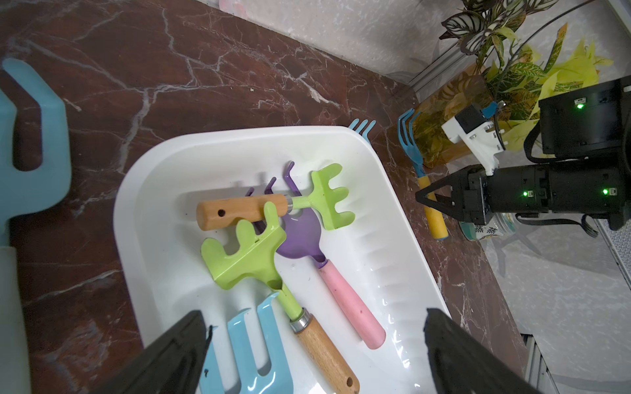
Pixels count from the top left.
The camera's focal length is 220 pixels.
1. How far sideways must you move the gripper to be aligned with the pink handle seen at <351, 307>? (Unit: centimeters) Leave out the unit. Positive means right.
4.0
2. How far forward of the tool tip is the pink handle seen at <351, 307>, along the tool axis? (Unit: centimeters) Leave out the unit.
9.8
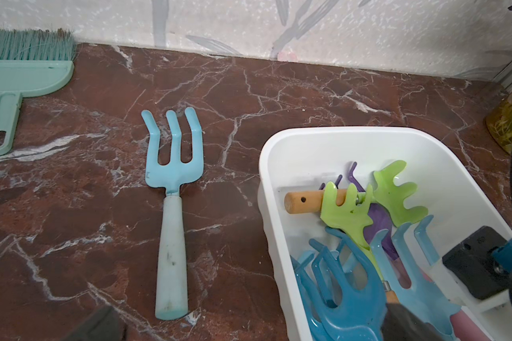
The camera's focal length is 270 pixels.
3. How far sideways must you move the gripper to be aligned with the green rake seen at <349, 206>? (Unit: centimeters) Leave out the unit. Count right as positive.
11.2
4. How far forward of the tool tip is the green rake seen at <349, 206>, along the tool axis? (Unit: centimeters) Leave out the unit.
18.7
